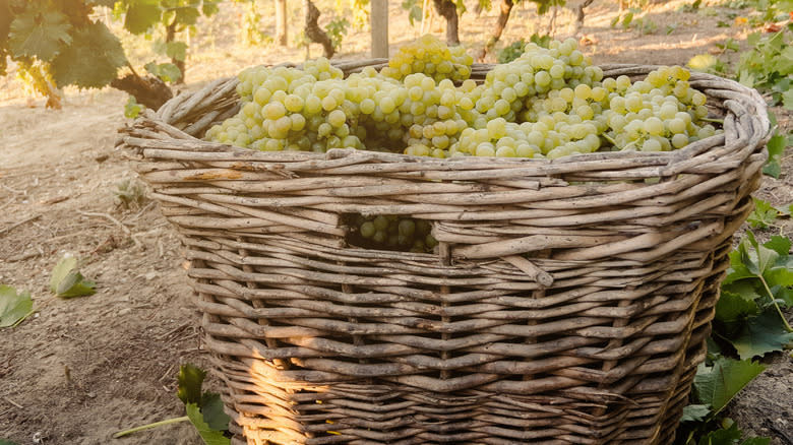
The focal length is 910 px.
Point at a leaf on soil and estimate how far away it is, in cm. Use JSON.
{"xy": [724, 381], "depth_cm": 95.9}
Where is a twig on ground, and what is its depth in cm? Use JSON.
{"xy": [107, 217], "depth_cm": 167.9}
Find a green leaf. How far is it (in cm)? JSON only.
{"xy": [89, 59], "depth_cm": 152.8}
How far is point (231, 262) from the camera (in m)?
0.85
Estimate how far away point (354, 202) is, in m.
0.78
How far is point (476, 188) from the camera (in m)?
0.75
